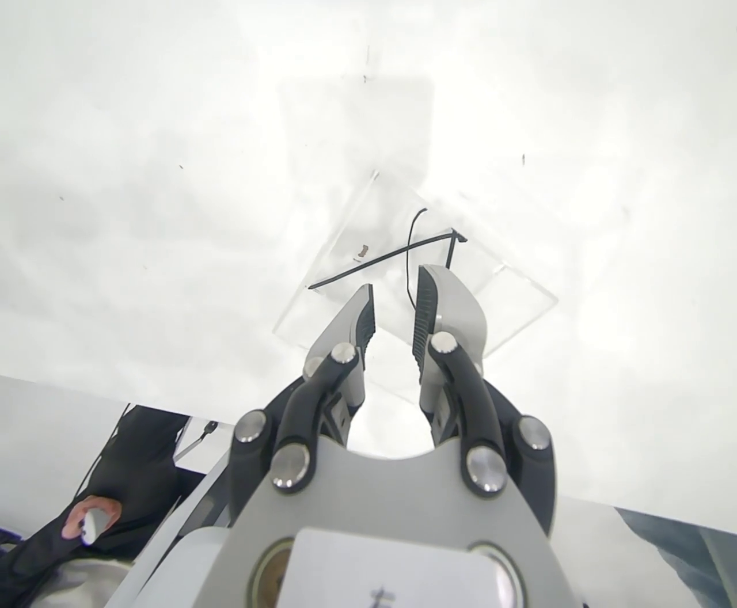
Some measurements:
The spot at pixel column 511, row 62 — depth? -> That's 100 mm.
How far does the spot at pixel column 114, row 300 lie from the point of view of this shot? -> I'd estimate 175 mm.
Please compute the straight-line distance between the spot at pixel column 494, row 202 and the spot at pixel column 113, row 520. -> Approximately 1002 mm.
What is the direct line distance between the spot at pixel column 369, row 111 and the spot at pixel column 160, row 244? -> I get 142 mm.
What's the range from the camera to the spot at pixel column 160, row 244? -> Estimated at 151 mm.
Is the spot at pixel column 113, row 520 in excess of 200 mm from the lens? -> yes
